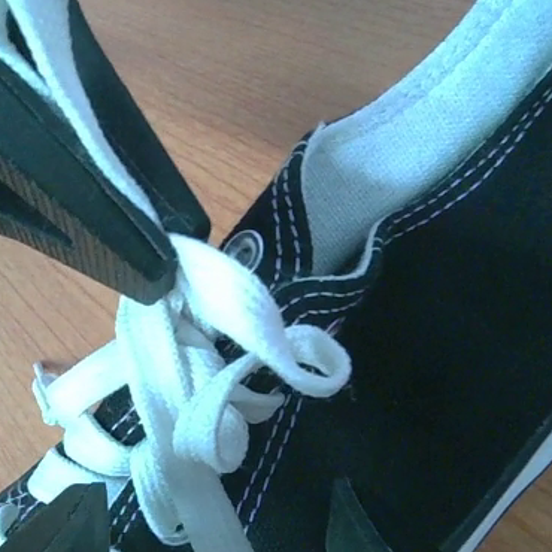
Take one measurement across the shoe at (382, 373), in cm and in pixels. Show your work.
Physical size ≈ 7.3 cm
Edges: (238, 224), (509, 504)
Size in the image = sqrt((509 - 238)^2 + (504 - 224)^2) = 390 px
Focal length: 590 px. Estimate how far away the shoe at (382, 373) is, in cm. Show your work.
Depth = focal length * physical size / size in the image = 590 * 7.3 / 390 = 11.0 cm
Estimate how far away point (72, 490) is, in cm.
9.0
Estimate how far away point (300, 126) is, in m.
0.187
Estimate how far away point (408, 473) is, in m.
0.109
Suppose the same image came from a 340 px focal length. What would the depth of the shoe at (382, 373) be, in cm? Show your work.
Depth = focal length * physical size / size in the image = 340 * 7.3 / 390 = 6.4 cm
